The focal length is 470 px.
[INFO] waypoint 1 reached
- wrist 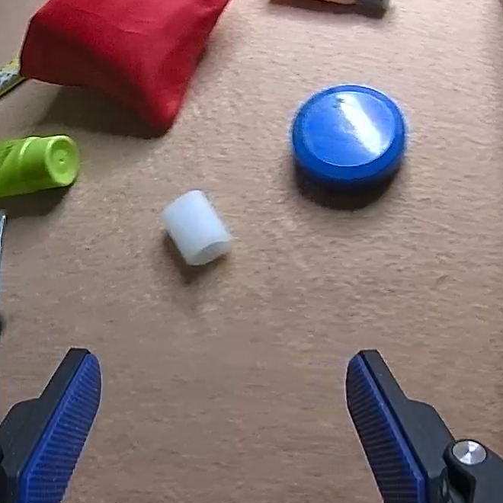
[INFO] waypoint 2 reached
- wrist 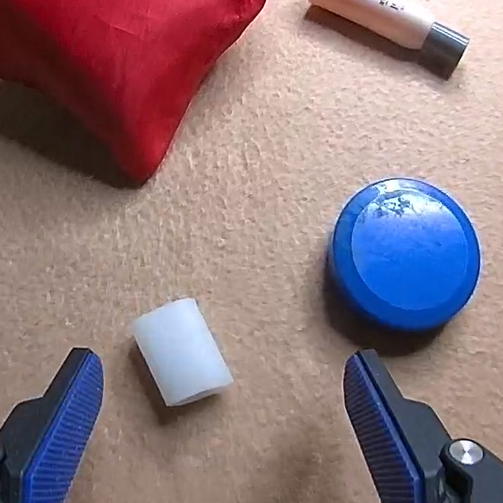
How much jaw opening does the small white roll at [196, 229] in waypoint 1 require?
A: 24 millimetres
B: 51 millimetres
A: 24 millimetres
